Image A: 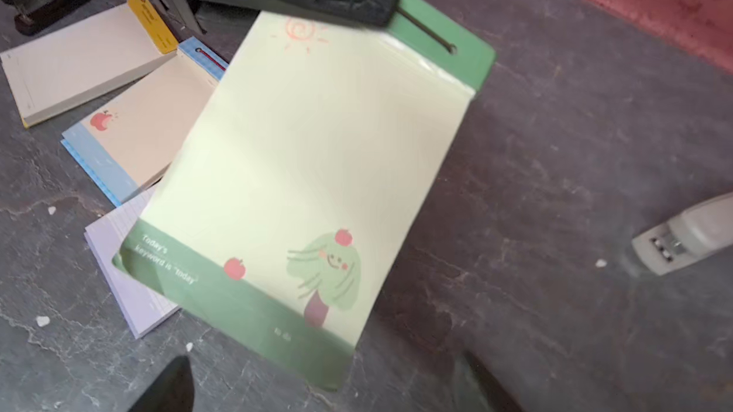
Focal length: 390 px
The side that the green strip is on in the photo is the left.
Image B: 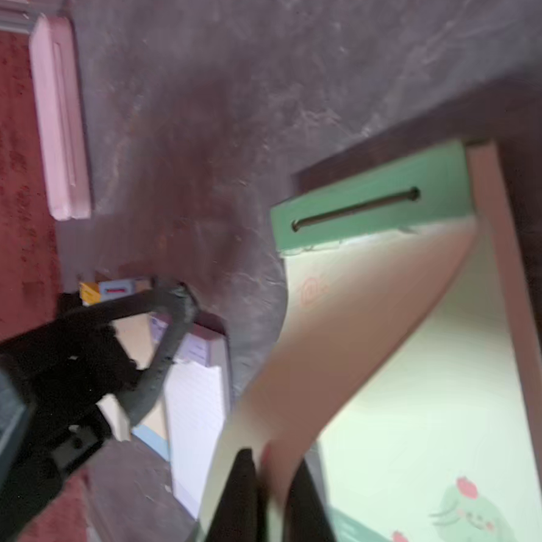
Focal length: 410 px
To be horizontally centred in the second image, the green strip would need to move left.
